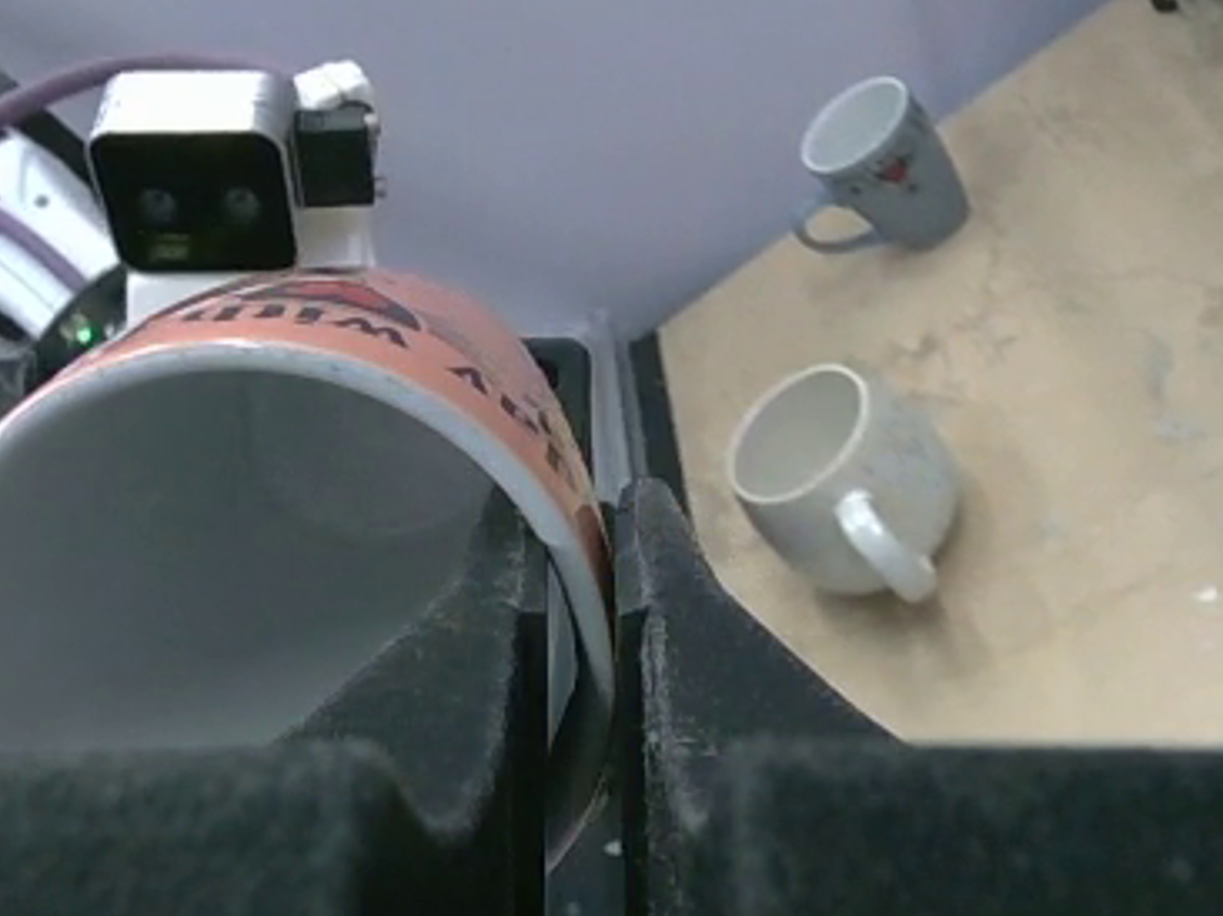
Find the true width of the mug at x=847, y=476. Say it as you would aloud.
eleven centimetres
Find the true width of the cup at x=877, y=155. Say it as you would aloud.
eight centimetres
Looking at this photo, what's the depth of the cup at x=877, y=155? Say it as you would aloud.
seventy-one centimetres
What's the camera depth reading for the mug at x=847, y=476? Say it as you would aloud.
fifty-seven centimetres
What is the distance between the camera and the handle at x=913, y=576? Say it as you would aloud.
fifty-six centimetres
